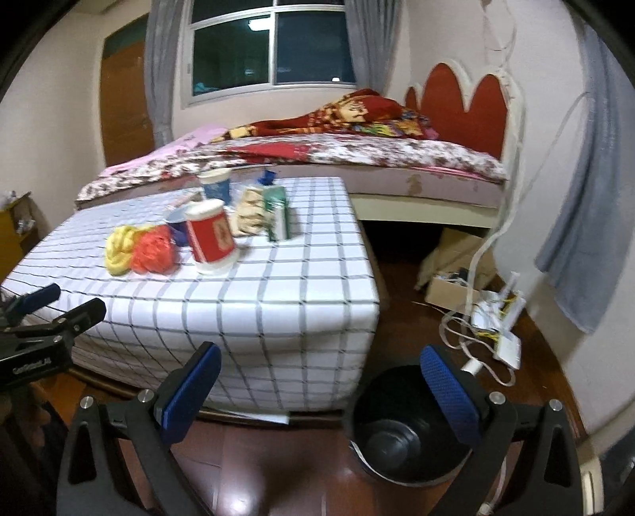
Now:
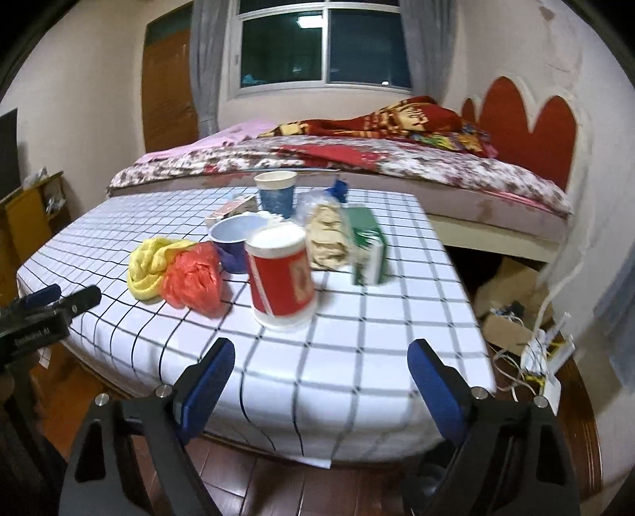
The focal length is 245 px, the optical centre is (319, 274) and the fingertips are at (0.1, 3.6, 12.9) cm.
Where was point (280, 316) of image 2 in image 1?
[210, 262]
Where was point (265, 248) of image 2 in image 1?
[196, 213]
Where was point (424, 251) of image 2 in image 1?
[334, 215]
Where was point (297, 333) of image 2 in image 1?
[223, 274]
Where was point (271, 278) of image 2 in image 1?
[201, 234]
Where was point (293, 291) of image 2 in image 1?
[217, 242]
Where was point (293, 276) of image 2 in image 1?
[216, 231]
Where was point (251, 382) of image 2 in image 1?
[189, 307]
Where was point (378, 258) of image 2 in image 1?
[282, 218]
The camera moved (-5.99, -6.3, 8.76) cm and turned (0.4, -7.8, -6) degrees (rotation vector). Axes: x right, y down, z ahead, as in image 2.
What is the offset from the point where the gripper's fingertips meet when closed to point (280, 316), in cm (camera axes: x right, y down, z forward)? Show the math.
Match in image 1: (210, 262)
Lens distortion: small
With the camera's turn undone = (210, 262) rotated by (-0.4, 7.8, 6) degrees = (250, 255)
Parallax in y = 255 − 316 = -61 px
Pixels from centre = 255 − 274 = -19 px
Depth = (focal length × move down − pixels from centre × move ahead) / parallax = (245 × (-6.3) − (-19) × 8.76) / (-61) = (-1543.5 − (-166.44)) / (-61) = -1377.06 / (-61) = 22.6 cm
Right of the camera ≈ -3.7 cm
Down from the camera ≈ 4.0 cm
From the fingertips = (right, down, depth) − fingertips = (-3.7, 4.0, 22.6) − (0.1, 3.6, 12.9) = (-3.8, 0.4, 9.7) cm
Between the fingers? no
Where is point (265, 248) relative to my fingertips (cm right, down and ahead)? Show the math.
Match in image 1: (196, 213)
Lens distortion: too large to triangulate
Depth by eye ≈ 18.9 cm
Right of the camera = (x − centre x) × depth / focal length = (265 − 319) × 18.9 / 245 = -4.2 cm
Down from the camera = (y − centre y) × depth / focal length = (248 − 274) × 18.9 / 245 = -2.0 cm
From the fingertips = (right, down, depth) − fingertips = (-4.2, -2.0, 18.9) − (0.1, 3.6, 12.9) = (-4.3, -5.6, 6.0) cm
Between the fingers? no
